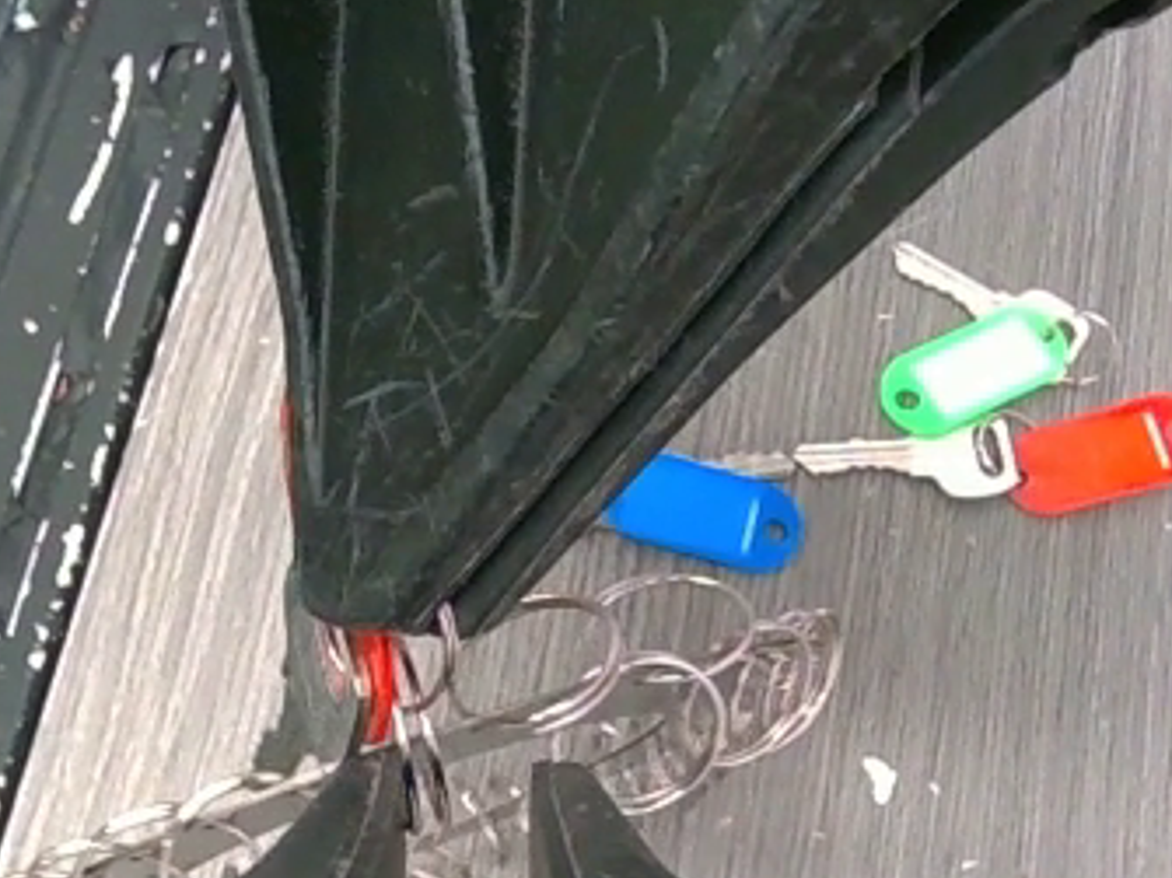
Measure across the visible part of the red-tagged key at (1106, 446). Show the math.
Real size ≈ 2.2 cm
Edges: (1097, 412), (1122, 500)
Apparent size = √((1122 − 1097)² + (500 − 412)²) = 91 px
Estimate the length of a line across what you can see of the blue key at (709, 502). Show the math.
Real size ≈ 2.2 cm
Edges: (693, 558), (719, 471)
Apparent size = √((719 − 693)² + (558 − 471)²) = 91 px
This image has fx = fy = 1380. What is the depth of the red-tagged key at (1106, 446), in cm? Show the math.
Distance = focal length × real size / apparent size = 1380 × 2.2 / 91 = 33.4 cm
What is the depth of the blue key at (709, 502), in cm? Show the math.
Distance = focal length × real size / apparent size = 1380 × 2.2 / 91 = 33.4 cm
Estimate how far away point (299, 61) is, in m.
0.123
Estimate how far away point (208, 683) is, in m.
0.319
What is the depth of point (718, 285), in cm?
11.4
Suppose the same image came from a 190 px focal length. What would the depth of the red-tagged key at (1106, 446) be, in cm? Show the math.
Distance = focal length × real size / apparent size = 190 × 2.2 / 91 = 4.6 cm
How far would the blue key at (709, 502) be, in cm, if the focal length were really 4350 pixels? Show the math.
Distance = focal length × real size / apparent size = 4350 × 2.2 / 91 = 105.2 cm
